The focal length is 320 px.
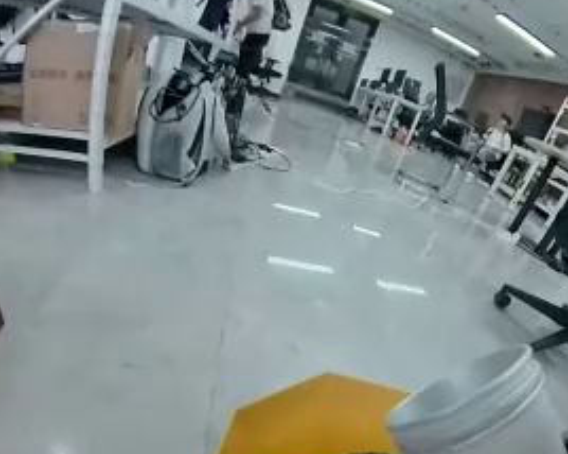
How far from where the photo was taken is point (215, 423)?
0.473 meters

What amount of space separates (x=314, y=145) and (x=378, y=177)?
66.5cm

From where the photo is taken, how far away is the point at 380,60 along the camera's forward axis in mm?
5732

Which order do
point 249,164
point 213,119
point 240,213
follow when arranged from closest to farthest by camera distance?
point 240,213 < point 213,119 < point 249,164

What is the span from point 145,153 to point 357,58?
5638 millimetres

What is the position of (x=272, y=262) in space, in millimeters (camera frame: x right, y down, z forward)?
(-36, 102, 961)

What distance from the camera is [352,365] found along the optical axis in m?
0.641

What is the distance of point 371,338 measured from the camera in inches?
29.03

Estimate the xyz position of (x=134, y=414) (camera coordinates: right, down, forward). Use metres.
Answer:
(-0.258, 0.288, 0.458)

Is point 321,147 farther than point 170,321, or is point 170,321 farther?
point 321,147

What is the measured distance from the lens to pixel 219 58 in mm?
1942

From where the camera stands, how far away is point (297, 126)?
3.468 metres

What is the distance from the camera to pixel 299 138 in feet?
9.309

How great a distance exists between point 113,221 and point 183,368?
1.955 ft

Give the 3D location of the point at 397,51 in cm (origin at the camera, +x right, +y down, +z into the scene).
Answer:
(194.1, -336.1, 560.6)

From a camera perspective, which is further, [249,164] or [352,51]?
[352,51]

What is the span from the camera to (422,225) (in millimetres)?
1661

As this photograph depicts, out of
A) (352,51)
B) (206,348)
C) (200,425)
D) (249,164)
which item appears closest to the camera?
(200,425)

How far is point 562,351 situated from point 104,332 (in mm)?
1464

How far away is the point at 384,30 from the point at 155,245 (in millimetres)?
6295

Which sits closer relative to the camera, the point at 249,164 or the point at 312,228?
the point at 312,228

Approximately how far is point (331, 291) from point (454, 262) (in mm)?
775

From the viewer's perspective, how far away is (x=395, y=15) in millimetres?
5348
